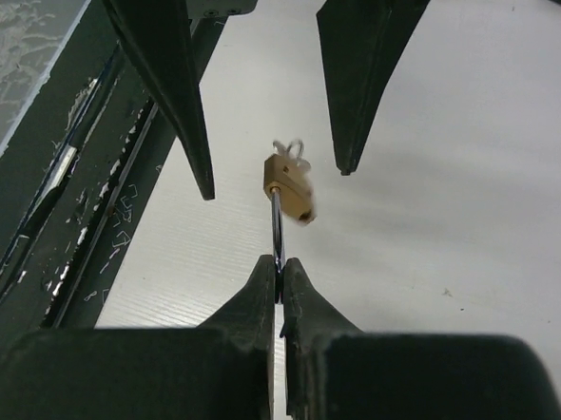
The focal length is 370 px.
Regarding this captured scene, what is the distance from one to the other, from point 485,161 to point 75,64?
1.379 ft

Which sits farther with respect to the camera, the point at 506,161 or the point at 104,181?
the point at 104,181

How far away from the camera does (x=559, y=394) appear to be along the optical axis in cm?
25.5

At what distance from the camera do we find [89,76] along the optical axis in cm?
39.1

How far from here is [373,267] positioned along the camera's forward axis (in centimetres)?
29.9

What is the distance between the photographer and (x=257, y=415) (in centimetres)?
6.1

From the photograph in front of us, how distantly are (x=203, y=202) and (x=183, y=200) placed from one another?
0.062 ft

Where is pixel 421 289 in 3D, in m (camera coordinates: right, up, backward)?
(0.111, -0.063, -0.289)

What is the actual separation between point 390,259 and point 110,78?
1.097ft

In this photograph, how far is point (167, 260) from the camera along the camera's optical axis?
0.317 metres

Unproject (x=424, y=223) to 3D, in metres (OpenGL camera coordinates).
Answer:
(0.120, -0.012, -0.308)

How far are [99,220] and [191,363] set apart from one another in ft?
1.152

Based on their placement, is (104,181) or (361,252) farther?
(104,181)

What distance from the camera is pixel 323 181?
1.082ft

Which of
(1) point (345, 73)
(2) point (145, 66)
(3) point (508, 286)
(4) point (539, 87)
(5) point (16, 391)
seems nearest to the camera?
(5) point (16, 391)

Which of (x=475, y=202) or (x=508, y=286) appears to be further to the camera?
(x=475, y=202)

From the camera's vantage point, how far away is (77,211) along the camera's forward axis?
0.341m

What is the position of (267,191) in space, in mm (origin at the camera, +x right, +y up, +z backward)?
(-6, 8, -173)

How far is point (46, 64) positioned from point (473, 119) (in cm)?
44.2

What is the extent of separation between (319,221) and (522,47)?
0.268m

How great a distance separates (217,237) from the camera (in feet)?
1.052

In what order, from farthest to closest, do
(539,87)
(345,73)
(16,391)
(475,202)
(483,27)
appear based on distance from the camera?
1. (483,27)
2. (539,87)
3. (475,202)
4. (345,73)
5. (16,391)

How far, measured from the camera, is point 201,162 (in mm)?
144
